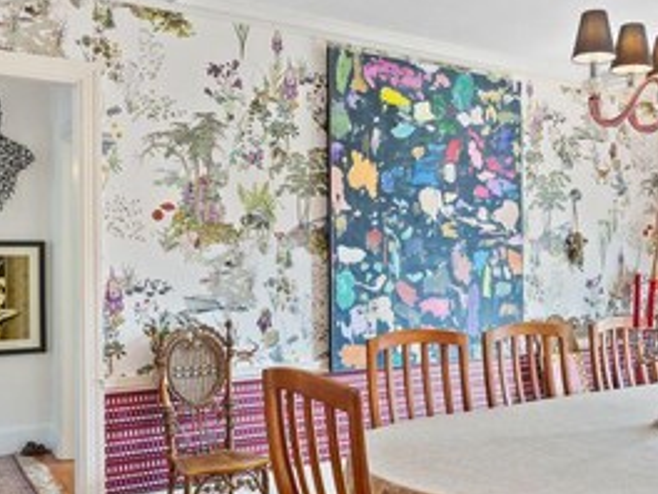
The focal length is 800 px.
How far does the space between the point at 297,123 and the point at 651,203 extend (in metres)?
2.74

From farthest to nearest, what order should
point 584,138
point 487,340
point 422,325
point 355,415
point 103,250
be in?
point 584,138 > point 422,325 > point 103,250 > point 487,340 > point 355,415

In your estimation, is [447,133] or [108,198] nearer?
[108,198]

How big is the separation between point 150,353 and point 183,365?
160 mm

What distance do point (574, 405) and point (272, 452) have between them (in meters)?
1.29

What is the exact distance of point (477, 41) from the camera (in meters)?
4.43

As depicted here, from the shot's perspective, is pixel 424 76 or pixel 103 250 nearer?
pixel 103 250

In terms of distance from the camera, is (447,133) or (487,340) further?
(447,133)

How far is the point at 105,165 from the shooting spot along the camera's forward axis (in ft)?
11.9

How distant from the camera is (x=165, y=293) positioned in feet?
12.4

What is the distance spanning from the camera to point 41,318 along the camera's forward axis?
556 centimetres

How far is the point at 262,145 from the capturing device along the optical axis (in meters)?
4.00

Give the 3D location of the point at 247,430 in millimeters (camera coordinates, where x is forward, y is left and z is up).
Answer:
(3955, 391, -909)

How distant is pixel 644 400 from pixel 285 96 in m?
2.30

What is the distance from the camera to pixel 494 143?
4687mm

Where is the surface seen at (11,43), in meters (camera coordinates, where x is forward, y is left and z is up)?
(3.46, 1.31, 0.84)

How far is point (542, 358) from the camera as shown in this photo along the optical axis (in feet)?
9.74

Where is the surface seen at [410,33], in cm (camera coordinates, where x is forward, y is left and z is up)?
(431, -45, 115)

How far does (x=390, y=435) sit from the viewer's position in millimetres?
2203

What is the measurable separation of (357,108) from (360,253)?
0.76 meters

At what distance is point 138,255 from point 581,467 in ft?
7.99

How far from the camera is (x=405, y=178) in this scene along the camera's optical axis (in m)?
4.35

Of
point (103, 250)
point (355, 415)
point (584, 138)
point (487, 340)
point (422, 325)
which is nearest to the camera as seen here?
point (355, 415)
